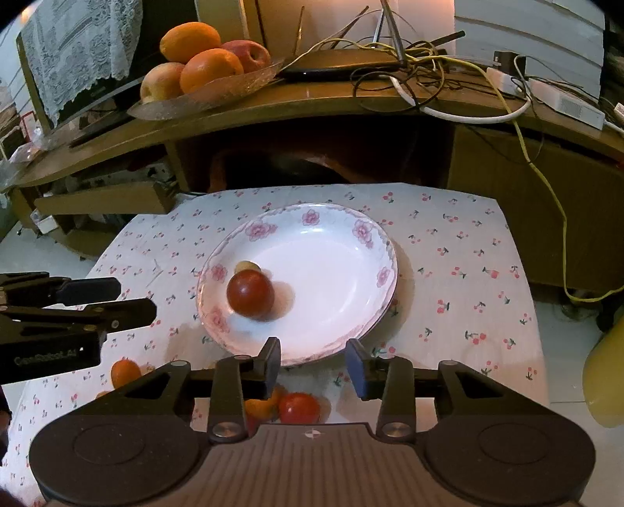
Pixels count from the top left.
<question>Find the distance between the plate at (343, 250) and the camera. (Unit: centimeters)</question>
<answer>29.1 centimeters</answer>
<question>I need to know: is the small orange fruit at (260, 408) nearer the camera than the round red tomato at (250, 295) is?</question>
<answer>Yes</answer>
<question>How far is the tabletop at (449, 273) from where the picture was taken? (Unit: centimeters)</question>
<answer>26.2 centimeters</answer>
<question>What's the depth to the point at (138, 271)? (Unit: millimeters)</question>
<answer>341 millimeters</answer>
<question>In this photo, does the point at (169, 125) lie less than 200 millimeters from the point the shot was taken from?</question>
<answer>No</answer>
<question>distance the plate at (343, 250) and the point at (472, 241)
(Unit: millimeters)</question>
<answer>144 millimeters</answer>
